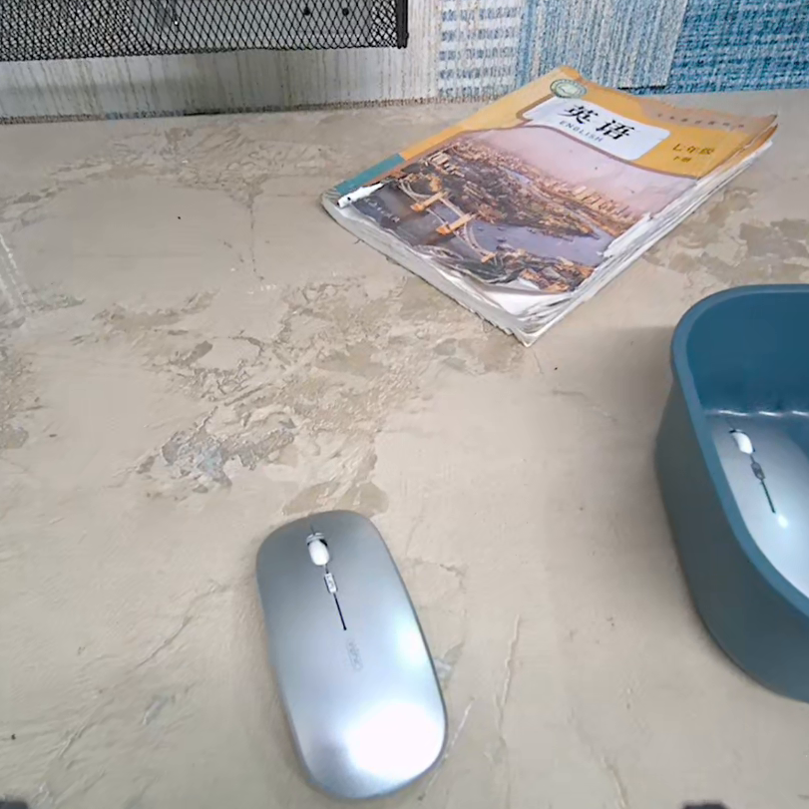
At full length, the grey mouse located at 362,698 measures close to 103 mm.
The width of the grey mouse located at 362,698 is 54 mm.
From the viewpoint of this photo, the silver mouse located at 787,511 is 259 mm away.
